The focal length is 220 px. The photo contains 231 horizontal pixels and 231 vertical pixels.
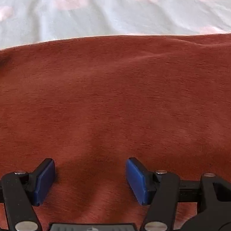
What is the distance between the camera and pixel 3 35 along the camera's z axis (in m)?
0.322

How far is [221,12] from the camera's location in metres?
0.396

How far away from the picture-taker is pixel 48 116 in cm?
20.6

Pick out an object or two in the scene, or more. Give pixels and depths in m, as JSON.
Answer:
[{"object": "rust-brown fleece garment", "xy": [91, 96], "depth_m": 0.222}]

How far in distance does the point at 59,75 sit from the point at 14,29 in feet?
0.586

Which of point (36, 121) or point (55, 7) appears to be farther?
point (55, 7)

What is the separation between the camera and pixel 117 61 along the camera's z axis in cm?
25.1

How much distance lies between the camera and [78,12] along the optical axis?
14.24 inches

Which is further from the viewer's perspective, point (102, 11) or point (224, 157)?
point (102, 11)

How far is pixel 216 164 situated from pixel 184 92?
0.084 metres

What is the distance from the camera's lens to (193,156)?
0.181 meters

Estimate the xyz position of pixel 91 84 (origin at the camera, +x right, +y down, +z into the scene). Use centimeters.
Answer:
(-2.4, -3.2, 22.9)

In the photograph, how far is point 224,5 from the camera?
0.417m

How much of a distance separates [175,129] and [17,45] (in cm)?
26.2

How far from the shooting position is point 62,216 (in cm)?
15.0

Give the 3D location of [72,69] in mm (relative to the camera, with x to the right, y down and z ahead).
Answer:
(-48, -52, 243)

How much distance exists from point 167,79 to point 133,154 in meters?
0.099

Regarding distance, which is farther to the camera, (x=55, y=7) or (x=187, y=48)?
(x=55, y=7)
